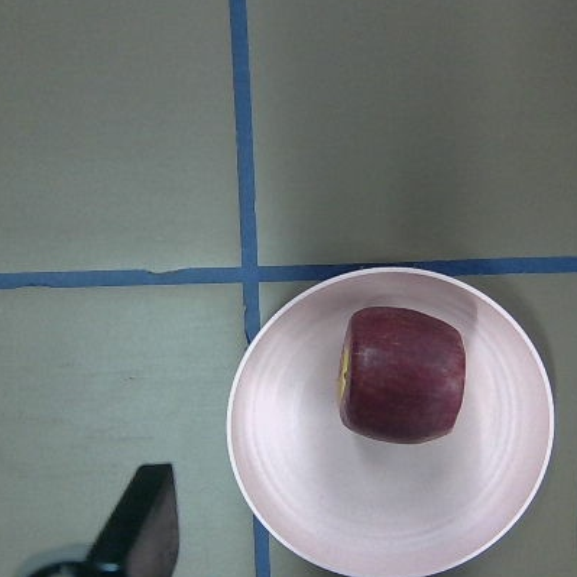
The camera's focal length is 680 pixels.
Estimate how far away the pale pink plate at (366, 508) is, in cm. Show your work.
Physical size ≈ 19.7 cm
Edge pixels: (227, 423), (553, 423)
Size in pixels = 553 - 227 = 326 px
Distance = focal length * physical size / size in pixels = 680 * 19.7 / 326 = 41.1 cm
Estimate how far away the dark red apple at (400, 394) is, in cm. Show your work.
Physical size ≈ 7.2 cm
Edge pixels: (395, 442), (409, 310)
Size in pixels = sqrt((409 - 395)^2 + (442 - 310)^2) = 133 px
Distance = focal length * physical size / size in pixels = 680 * 7.2 / 133 = 36.8 cm
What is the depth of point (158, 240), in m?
0.415
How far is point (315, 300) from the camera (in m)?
0.398
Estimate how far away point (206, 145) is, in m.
0.404
